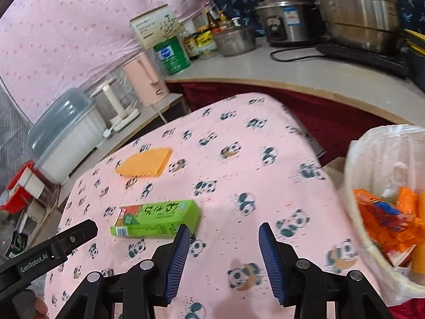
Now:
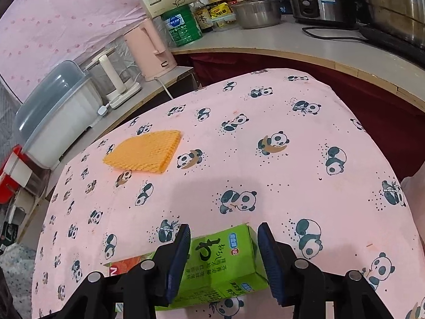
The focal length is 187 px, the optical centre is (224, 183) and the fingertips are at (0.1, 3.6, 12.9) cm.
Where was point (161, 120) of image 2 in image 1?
[158, 140]
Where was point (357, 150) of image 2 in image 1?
[286, 147]
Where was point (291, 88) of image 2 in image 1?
[249, 109]
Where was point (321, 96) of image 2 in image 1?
[268, 113]
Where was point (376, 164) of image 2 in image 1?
[299, 154]
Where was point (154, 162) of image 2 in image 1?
[153, 169]
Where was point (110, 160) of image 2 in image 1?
[120, 171]
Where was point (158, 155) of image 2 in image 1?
[156, 165]
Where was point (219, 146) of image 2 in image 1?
[196, 155]
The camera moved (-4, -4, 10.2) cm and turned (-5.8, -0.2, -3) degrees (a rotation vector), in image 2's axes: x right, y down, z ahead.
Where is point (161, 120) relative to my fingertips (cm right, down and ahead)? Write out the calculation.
Same point in image 1: (158, 140)
Lens distortion: small
With the camera's turn undone = (158, 140) rotated by (5.8, 0.2, 3) degrees = (160, 116)
Disparity in y = 116 − 120 = -4 px, too small to triangulate
Depth by eye ≈ 31.6 cm
Right of the camera ≈ -11.4 cm
Down from the camera ≈ -11.4 cm
Offset = (right, down, depth) − fingertips = (-11.4, -11.4, 31.6) − (0.1, 3.6, 12.9) = (-11.5, -15.0, 18.7) cm
Between the fingers? no
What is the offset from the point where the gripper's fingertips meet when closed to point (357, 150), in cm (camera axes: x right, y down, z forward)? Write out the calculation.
Same point in image 1: (286, 147)
Lens distortion: too large to triangulate
Depth by eye ≈ 15.2 cm
Right of the camera ≈ 13.5 cm
Down from the camera ≈ -3.3 cm
Offset = (right, down, depth) − fingertips = (13.5, -3.3, 15.2) − (0.1, 3.6, 12.9) = (13.4, -6.9, 2.3) cm
Between the fingers? no
